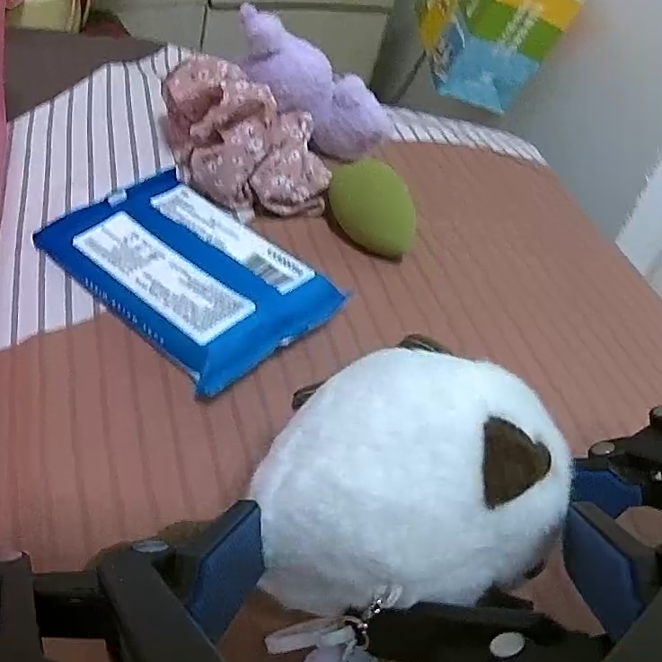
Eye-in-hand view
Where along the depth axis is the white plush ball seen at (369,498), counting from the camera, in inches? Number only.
5.6
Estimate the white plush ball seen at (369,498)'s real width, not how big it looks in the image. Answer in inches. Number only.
2.9
